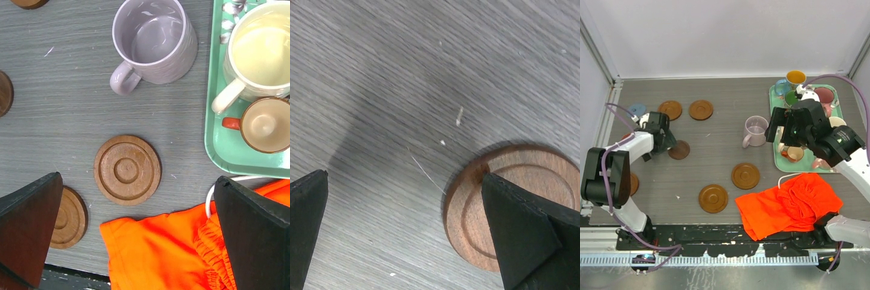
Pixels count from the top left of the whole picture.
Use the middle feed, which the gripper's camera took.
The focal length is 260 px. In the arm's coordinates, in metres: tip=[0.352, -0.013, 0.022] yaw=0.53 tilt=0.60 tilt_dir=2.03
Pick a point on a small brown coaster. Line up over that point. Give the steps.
Small brown coaster: pixel (538, 180)
Where the gripper would land: (403, 173)
Error right in the picture ≈ 0.079 m
Error up in the picture ≈ -0.003 m
Picture right, in the arm's axes = (cos(yaw), sin(yaw)) = (cos(0.53), sin(0.53)) = (0.863, 0.506)
Picture up, in the arm's axes = (-sin(yaw), cos(yaw)) = (-0.506, 0.863)
Move = error right * picture right + error up * picture up = 0.079 * (0.863, 0.506) + (-0.003) * (-0.506, 0.863) = (0.070, 0.037) m
Goal = tip + move = (0.352, -0.013) + (0.070, 0.037) = (0.422, 0.024) m
Length of the move = sqrt(0.070^2 + 0.037^2) = 0.079 m
Lined up before moving (within 0.02 m)? 0.079 >= 0.02, so no
